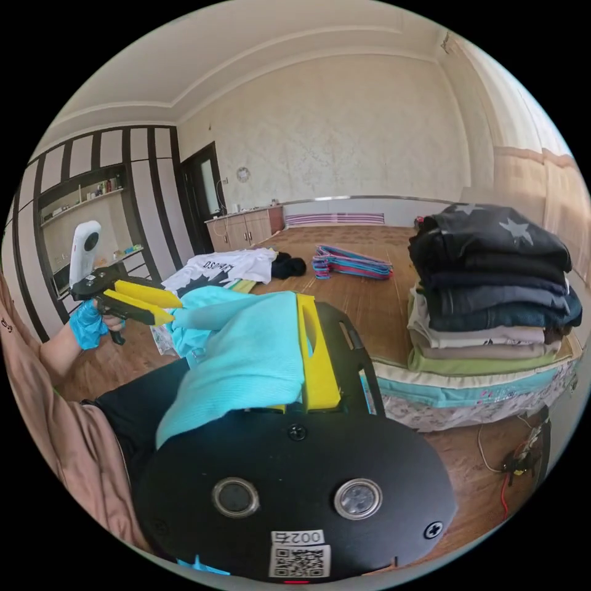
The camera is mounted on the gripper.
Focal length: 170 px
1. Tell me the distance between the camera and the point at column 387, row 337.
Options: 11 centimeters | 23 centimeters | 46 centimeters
46 centimeters
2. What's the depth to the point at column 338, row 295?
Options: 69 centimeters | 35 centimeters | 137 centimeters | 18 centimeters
69 centimeters
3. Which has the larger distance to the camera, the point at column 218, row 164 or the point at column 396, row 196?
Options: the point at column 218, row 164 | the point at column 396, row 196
the point at column 218, row 164
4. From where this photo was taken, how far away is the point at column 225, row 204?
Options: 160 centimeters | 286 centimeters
286 centimeters
